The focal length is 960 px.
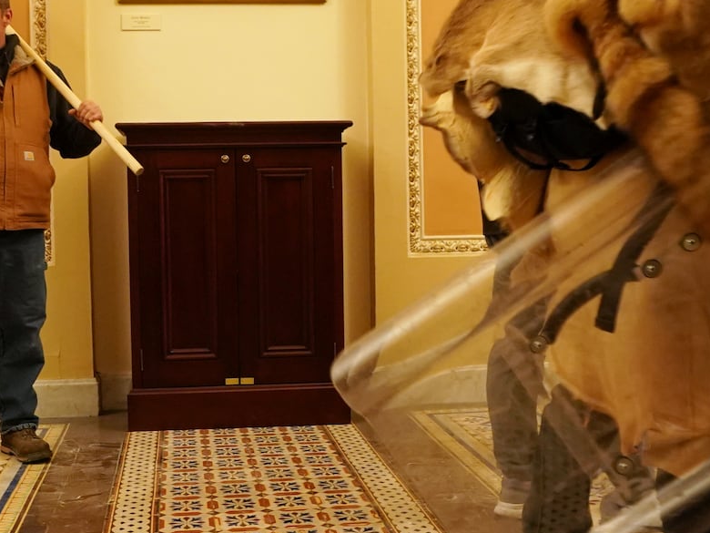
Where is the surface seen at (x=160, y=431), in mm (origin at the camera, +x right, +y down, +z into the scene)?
(-738, 625, 3604)

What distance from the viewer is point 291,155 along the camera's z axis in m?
3.76

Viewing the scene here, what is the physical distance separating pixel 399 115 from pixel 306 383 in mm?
1220

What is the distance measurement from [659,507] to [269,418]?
8.55 ft

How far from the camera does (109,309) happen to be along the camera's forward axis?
4.15 metres

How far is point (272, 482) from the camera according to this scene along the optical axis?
2.85m

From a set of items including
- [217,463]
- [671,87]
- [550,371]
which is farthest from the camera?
[217,463]

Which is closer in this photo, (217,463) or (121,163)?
(217,463)

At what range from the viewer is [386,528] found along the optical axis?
2407 millimetres

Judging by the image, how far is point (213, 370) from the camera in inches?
146

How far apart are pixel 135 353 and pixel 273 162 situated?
0.92 m

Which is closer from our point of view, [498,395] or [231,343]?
[498,395]

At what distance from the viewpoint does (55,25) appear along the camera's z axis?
3.84m

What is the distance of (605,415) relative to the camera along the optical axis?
1.22 metres

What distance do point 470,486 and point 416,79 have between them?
283 cm

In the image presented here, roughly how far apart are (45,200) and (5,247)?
0.67 ft

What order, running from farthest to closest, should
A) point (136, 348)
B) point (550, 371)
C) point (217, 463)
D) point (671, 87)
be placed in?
point (136, 348)
point (217, 463)
point (550, 371)
point (671, 87)

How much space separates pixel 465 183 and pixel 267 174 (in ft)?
3.05

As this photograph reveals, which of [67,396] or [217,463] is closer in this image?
[217,463]

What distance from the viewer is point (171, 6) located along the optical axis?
162 inches

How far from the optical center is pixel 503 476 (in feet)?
4.74

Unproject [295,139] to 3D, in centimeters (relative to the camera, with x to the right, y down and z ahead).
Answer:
(-24, -50, 375)

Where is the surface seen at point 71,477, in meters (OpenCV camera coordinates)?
(-0.87, 0.65, 2.91)
